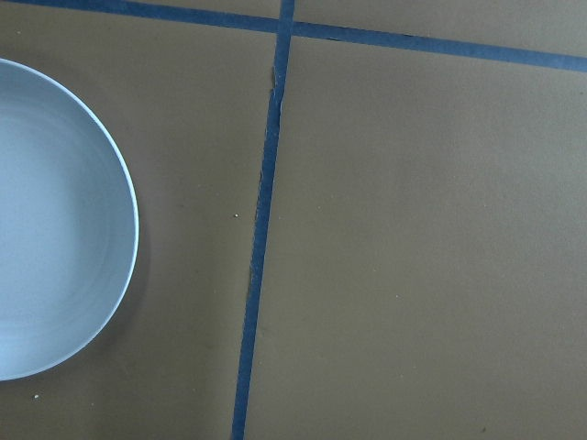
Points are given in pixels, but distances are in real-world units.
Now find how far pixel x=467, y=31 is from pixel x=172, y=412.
Roughly 0.366m
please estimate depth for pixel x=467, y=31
Roughly 0.307m
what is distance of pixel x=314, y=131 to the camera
Roughly 0.313m
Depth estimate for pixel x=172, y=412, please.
Roughly 0.335m
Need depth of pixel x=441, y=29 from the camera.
Roughly 0.306m
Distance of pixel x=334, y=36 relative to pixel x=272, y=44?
Roughly 0.045m
